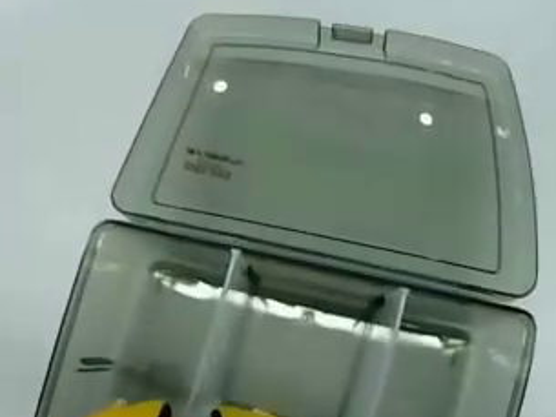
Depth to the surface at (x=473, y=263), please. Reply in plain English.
About 13 centimeters from the camera.
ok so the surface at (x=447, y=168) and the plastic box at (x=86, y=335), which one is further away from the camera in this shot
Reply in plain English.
The surface at (x=447, y=168) lies farther out.
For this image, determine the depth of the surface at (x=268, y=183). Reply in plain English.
That's 15 centimeters.
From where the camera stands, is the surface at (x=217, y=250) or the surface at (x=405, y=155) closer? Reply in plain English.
The surface at (x=217, y=250) is the nearer one.
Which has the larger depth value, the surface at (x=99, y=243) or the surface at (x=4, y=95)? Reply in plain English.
The surface at (x=4, y=95) is the more distant one.
